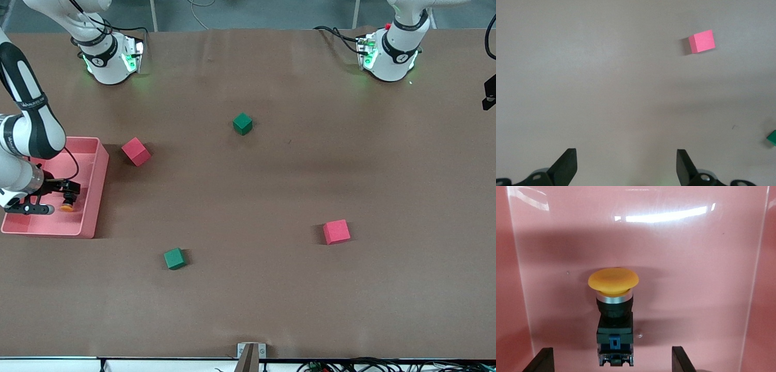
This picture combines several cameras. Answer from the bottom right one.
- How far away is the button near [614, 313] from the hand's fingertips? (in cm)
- approx. 3.2 cm
